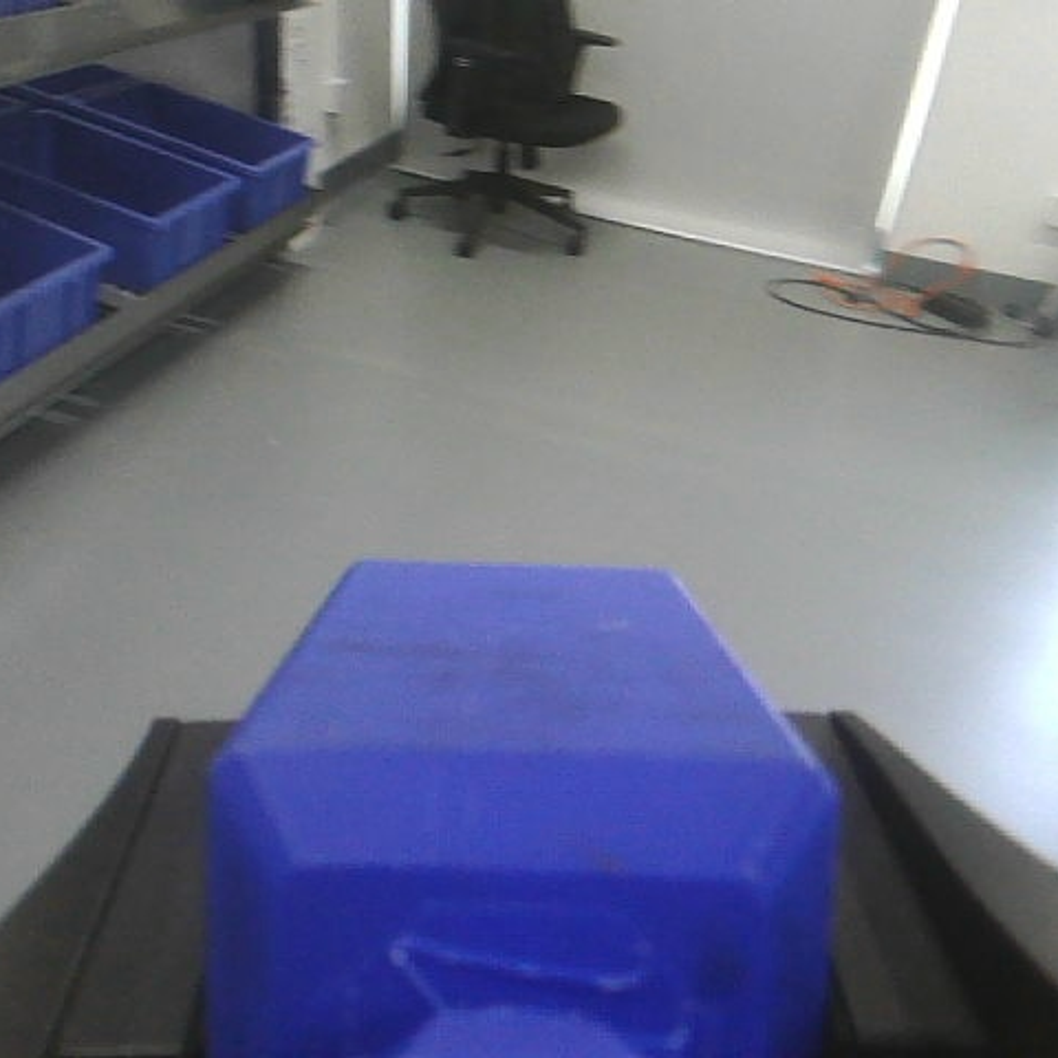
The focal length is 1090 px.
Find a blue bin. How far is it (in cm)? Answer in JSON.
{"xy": [516, 821], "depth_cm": 7.4}
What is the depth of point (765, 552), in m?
2.027
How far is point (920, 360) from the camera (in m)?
2.921
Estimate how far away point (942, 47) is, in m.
3.154
